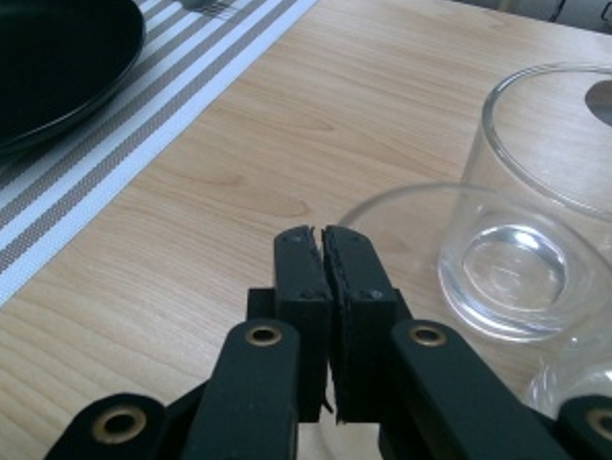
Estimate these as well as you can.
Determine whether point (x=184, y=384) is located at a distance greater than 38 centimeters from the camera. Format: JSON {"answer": false}
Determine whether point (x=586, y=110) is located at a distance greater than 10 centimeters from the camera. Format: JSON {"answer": true}
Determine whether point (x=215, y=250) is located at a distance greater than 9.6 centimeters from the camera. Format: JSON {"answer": true}
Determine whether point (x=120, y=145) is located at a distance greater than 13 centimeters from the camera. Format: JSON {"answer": true}
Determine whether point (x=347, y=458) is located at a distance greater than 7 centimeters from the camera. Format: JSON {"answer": true}
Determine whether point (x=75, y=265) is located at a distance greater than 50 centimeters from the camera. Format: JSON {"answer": false}
